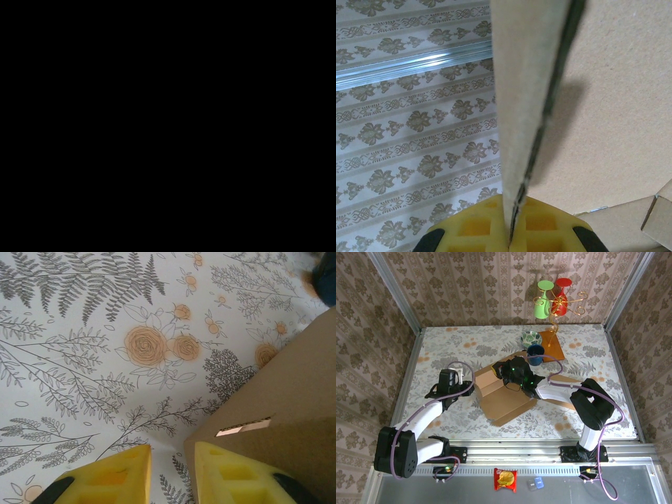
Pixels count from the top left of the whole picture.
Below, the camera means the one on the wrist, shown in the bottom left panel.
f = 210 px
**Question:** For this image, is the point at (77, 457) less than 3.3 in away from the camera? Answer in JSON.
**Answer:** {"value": false}

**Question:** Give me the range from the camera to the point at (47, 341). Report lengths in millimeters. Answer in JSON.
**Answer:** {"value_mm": 162}

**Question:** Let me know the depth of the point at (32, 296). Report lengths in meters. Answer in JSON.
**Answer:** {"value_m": 0.165}

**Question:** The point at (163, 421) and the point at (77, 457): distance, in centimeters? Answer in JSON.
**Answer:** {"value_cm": 7.2}

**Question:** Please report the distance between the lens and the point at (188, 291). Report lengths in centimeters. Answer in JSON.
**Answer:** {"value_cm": 22.4}

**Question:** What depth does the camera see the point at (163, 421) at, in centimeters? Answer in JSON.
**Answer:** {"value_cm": 17.9}

